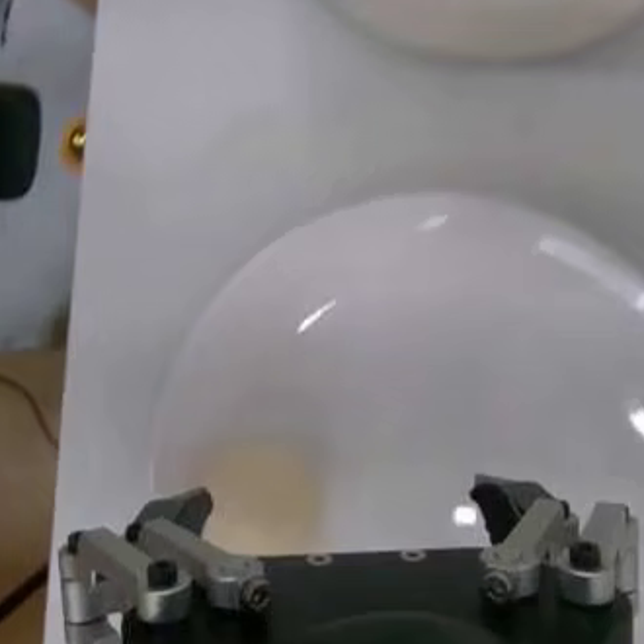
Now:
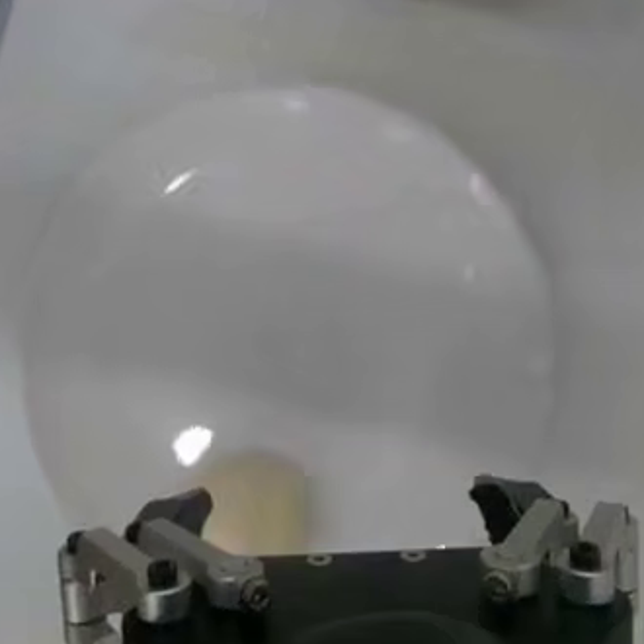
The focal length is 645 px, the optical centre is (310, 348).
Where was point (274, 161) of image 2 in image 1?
[373, 275]
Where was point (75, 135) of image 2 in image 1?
[166, 288]
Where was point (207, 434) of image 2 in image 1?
hidden
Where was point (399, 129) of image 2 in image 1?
[498, 216]
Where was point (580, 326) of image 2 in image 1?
out of view
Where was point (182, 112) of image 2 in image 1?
[272, 247]
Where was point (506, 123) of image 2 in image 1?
[608, 181]
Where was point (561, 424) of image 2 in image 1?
out of view
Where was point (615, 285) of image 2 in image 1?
out of view
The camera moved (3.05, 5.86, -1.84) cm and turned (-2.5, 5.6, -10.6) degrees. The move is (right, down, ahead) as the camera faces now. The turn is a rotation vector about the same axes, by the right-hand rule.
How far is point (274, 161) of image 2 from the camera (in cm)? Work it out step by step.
In image 1: (373, 275)
Lens distortion: small
With the camera's turn undone = (373, 275) rotated by (2.5, -5.6, 10.6) degrees = (325, 254)
Parallax in y = 254 - 161 = 93 px
Pixels from centre = 254 - 348 = -94 px
Depth = (focal length × move down - pixels from centre × move ahead) / parallax = (645 × 5.86 - (-94) × (-1.84)) / 93 = (3779.7 - 172.96) / 93 = 3606.74 / 93 = 38.8 cm
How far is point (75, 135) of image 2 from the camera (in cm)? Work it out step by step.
In image 1: (166, 288)
Lens distortion: small
With the camera's turn undone = (166, 288) rotated by (2.5, -5.6, 10.6) degrees = (114, 225)
Parallax in y = 225 - 135 = 90 px
Pixels from centre = 225 - 348 = -123 px
Depth = (focal length × move down - pixels from centre × move ahead) / parallax = (645 × 5.86 - (-123) × (-1.84)) / 90 = (3779.7 - 226.32) / 90 = 3553.38 / 90 = 39.5 cm
